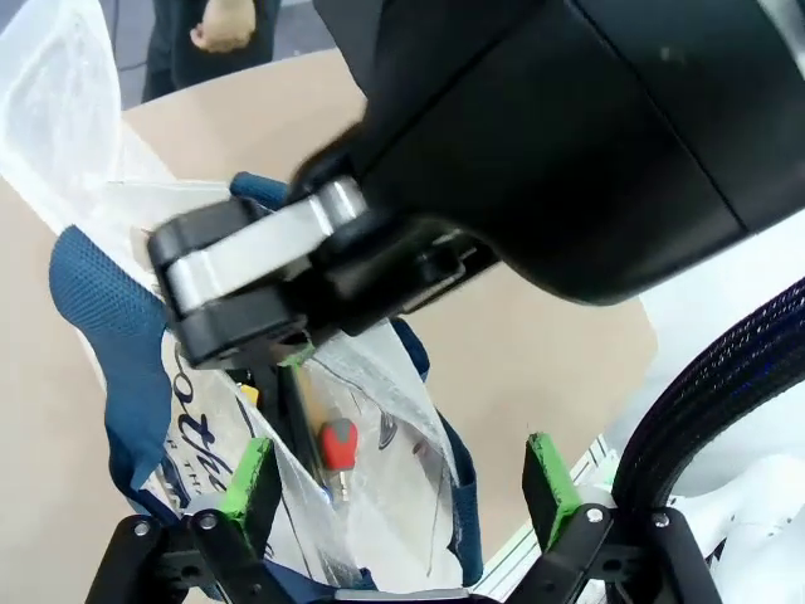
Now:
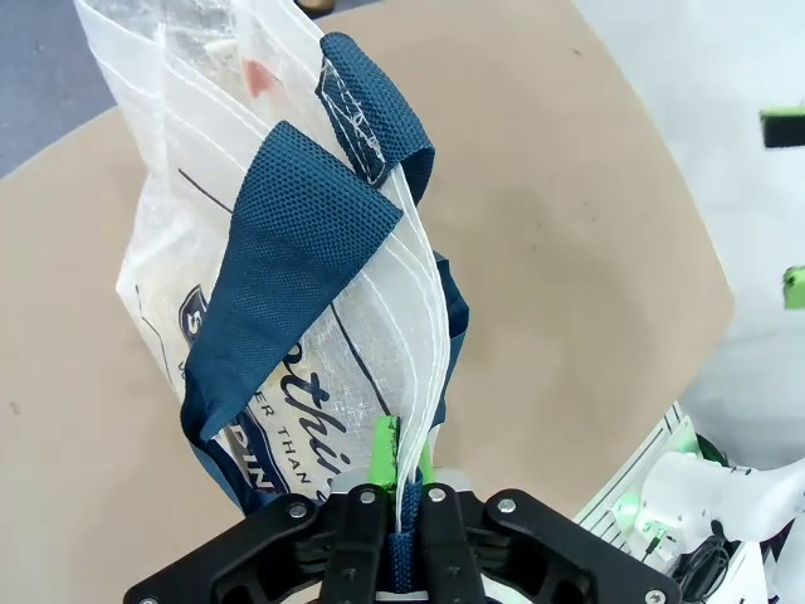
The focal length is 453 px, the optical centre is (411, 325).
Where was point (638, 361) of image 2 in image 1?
[561, 398]
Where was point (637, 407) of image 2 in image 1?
[561, 440]
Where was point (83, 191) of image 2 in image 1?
[33, 222]
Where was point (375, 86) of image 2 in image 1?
moved
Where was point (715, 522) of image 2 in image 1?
hidden
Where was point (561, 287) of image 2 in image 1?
[486, 329]
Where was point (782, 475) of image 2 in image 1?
[710, 499]
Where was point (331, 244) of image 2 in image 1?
moved
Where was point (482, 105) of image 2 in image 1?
hidden
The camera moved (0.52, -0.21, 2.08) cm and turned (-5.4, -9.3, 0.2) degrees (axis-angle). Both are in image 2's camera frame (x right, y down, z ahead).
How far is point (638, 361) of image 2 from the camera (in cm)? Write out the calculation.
Same point in image 1: (561, 398)
Lens distortion: too large to triangulate
Estimated depth ~ 50.6 cm
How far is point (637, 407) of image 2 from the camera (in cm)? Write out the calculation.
Same point in image 1: (561, 440)
Lens distortion: too large to triangulate
Estimated depth ~ 49.9 cm
